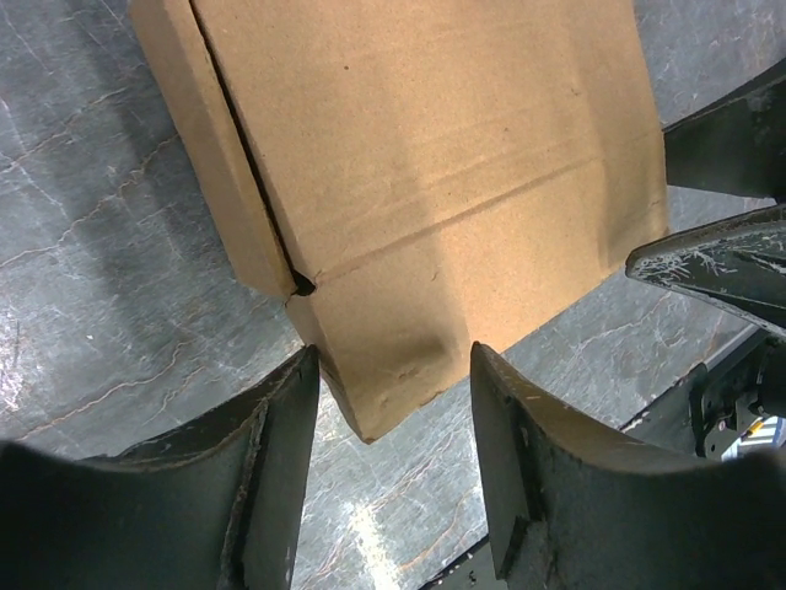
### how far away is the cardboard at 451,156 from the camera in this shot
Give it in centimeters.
15.0 centimeters

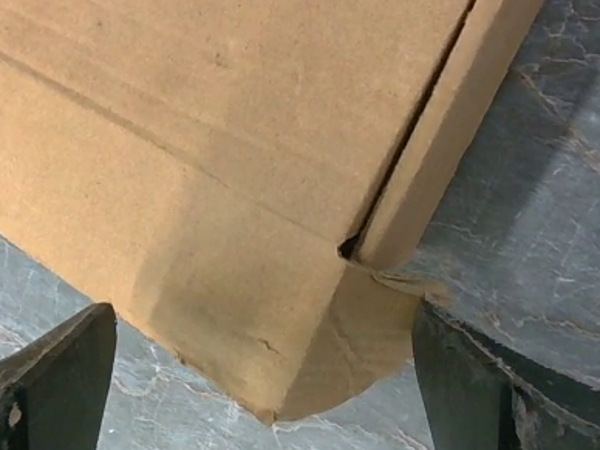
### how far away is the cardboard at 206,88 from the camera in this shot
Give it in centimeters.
14.8 centimeters

